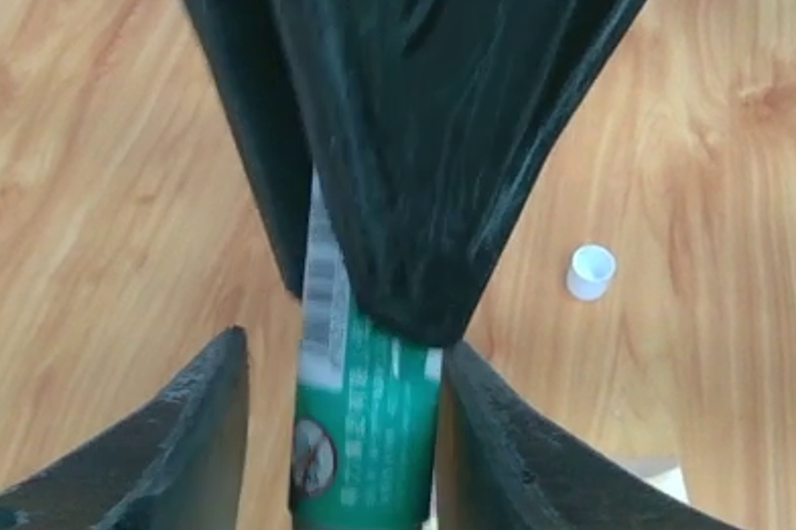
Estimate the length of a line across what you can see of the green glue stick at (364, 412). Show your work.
Physical size ≈ 1.8 cm
Edges: (295, 408), (435, 417)
Size in pixels = √((435 − 295)² + (417 − 408)²) = 140 px
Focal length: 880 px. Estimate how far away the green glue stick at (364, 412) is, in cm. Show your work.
Distance = focal length × physical size / size in pixels = 880 × 1.8 / 140 = 11.3 cm
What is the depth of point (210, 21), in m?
0.118
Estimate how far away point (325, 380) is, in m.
0.110
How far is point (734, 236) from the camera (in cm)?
45.2
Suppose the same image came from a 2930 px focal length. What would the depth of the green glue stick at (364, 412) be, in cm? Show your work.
Distance = focal length × physical size / size in pixels = 2930 × 1.8 / 140 = 37.7 cm
